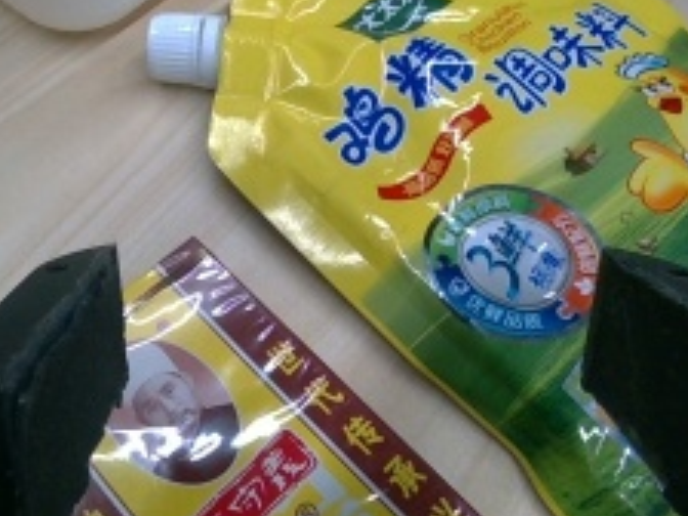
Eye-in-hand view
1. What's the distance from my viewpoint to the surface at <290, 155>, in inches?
About 7.0in from the camera.
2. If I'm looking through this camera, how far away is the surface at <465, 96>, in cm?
Roughly 18.3cm from the viewpoint.
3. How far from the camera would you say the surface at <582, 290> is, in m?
Approximately 0.157m.
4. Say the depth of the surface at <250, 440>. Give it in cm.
It's about 12.9cm away.
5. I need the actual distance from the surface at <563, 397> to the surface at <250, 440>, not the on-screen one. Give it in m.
Roughly 0.068m in a straight line.
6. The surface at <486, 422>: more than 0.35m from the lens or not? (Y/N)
N
